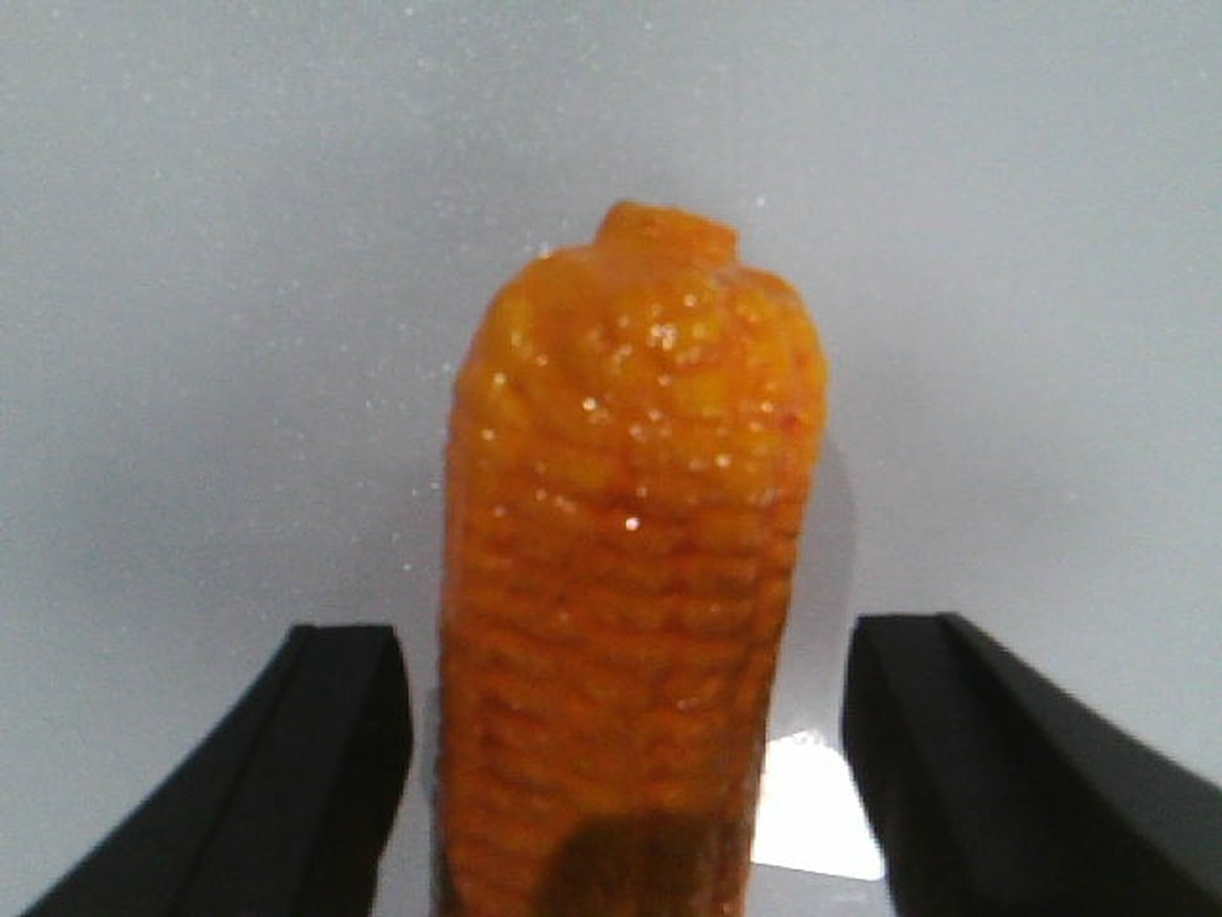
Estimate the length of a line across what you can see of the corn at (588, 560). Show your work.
Actual size ≈ 3.9 cm
Opposite edges: (446, 556), (791, 568)
Apparent size = √((791 − 446)² + (568 − 556)²) = 345 px
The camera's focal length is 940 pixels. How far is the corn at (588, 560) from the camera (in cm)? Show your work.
Depth = focal length × actual size ÷ apparent size = 940 × 3.9 ÷ 345 = 10.6 cm
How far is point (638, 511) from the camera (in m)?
0.098
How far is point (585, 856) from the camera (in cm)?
10.3
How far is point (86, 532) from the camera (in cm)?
14.8
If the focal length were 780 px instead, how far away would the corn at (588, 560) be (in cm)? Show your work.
Depth = focal length × actual size ÷ apparent size = 780 × 3.9 ÷ 345 = 8.8 cm
